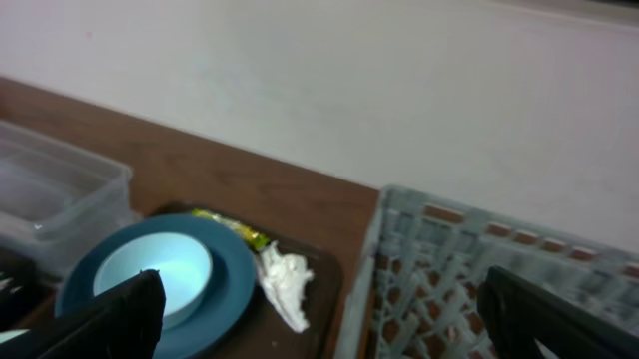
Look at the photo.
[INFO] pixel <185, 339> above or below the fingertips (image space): below
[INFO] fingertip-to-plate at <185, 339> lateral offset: left by 144 mm
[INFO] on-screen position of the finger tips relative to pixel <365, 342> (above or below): above
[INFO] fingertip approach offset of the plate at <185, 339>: 172 mm
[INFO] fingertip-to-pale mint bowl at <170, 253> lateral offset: left by 191 mm
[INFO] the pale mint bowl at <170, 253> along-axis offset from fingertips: 267 mm
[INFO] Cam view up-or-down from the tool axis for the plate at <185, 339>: down
